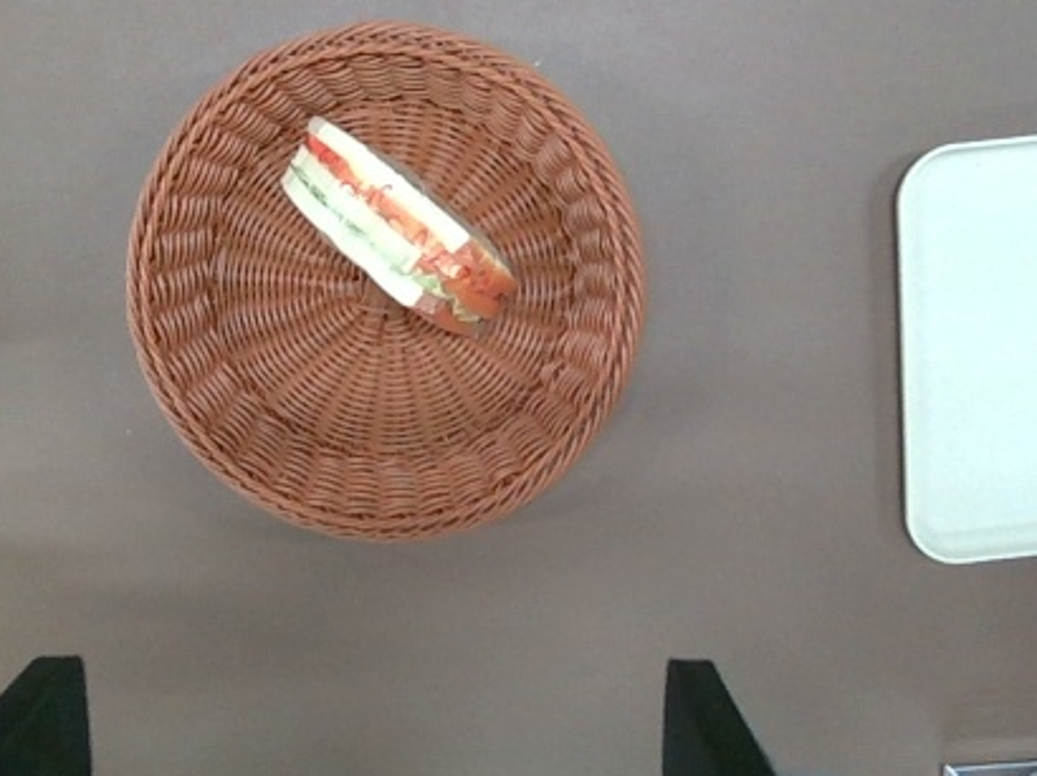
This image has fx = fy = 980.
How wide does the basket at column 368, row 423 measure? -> approximately 29.0 cm
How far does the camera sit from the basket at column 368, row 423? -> approximately 61.2 cm
